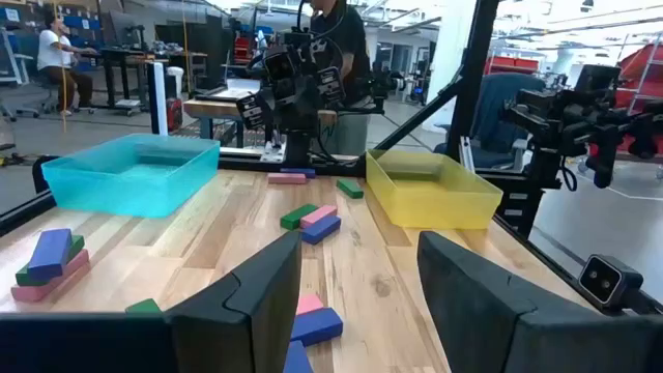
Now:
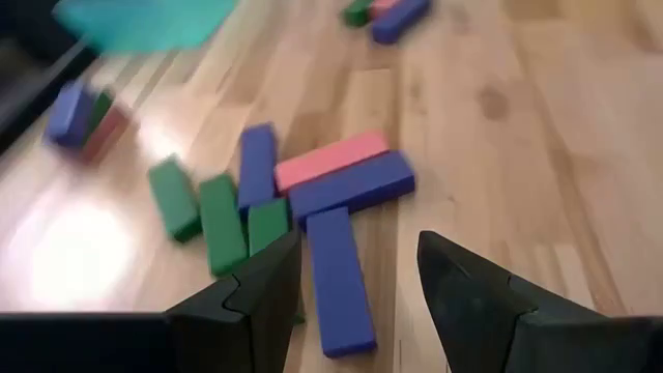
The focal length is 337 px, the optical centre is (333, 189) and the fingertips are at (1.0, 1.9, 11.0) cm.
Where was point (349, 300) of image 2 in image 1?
out of view
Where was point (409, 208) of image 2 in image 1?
[338, 346]
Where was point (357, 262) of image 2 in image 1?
out of view
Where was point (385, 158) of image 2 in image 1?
[323, 311]
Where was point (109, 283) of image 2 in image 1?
out of view
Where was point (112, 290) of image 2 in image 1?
out of view
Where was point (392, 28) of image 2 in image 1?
[316, 235]
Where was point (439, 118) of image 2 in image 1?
[350, 293]
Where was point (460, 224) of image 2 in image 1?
[370, 356]
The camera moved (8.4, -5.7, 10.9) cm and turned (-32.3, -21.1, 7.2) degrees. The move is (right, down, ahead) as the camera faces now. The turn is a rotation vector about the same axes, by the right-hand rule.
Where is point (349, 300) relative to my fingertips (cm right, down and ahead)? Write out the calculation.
Match in image 1: out of view, so can't triangulate
Estimated depth ≈ 16.3 cm
Right of the camera = (x - centre x) · depth / focal length = (349 - 333) · 16.3 / 337 = 0.8 cm
Down from the camera = (y - centre y) · depth / focal length = (300 - 189) · 16.3 / 337 = 5.4 cm
From the fingertips = (right, down, depth) - fingertips = (0.8, 5.4, 16.3) - (1.0, 1.9, 11.0) = (-0.2, 3.5, 5.3) cm
Would closing now pinch that exact spot? no
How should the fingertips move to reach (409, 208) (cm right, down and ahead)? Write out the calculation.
Match in image 1: (338, 346)
Lens distortion: small
With the camera's turn undone = (338, 346) rotated by (32.3, 21.1, -7.2) degrees = (473, 138)
Disparity in y = 138 - 208 = -70 px
Pixels from centre = 138 - 189 = -51 px
Depth = (focal length · move down - pixels from centre · move ahead) / disparity = (337 · (-5.7) - (-51) · 10.9) / (-70) = (-1920.9 - (-555.9)) / (-70) = -1365 / (-70) = 19.5 cm
Right of the camera = (x - centre x) · depth / focal length = (409 - 333) · 19.5 / 337 = 4.4 cm
Down from the camera = (y - centre y) · depth / focal length = (208 - 189) · 19.5 / 337 = 1.1 cm
From the fingertips = (right, down, depth) - fingertips = (4.4, 1.1, 19.5) - (1.0, 1.9, 11.0) = (3.4, -0.8, 8.5) cm
Would closing now pinch that exact spot? no
